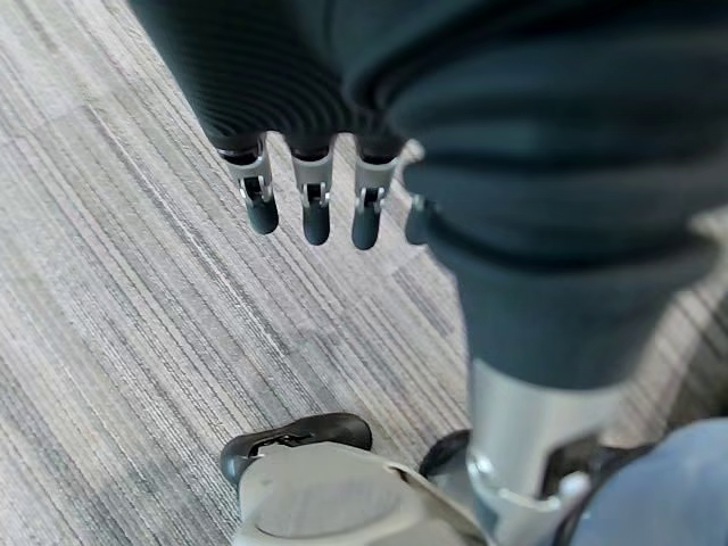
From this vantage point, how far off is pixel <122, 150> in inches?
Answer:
17.2 inches
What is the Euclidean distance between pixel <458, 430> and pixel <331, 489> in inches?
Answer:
11.4 inches
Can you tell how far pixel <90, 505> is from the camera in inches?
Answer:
14.5 inches
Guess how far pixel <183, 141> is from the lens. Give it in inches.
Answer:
17.9 inches
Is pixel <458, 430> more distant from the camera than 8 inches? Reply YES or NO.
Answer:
YES
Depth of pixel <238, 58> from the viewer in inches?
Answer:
2.5 inches
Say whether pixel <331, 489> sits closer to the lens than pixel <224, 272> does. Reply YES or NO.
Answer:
YES
